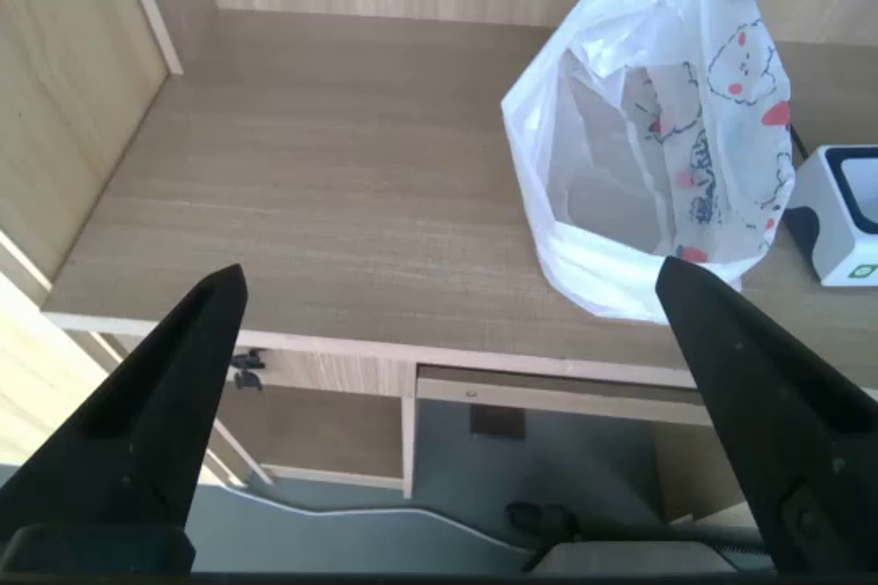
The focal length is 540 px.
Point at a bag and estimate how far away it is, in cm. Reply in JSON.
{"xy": [647, 103], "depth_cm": 55.8}
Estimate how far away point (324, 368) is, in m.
0.49
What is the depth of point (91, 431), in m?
0.08
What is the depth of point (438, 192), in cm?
50.7
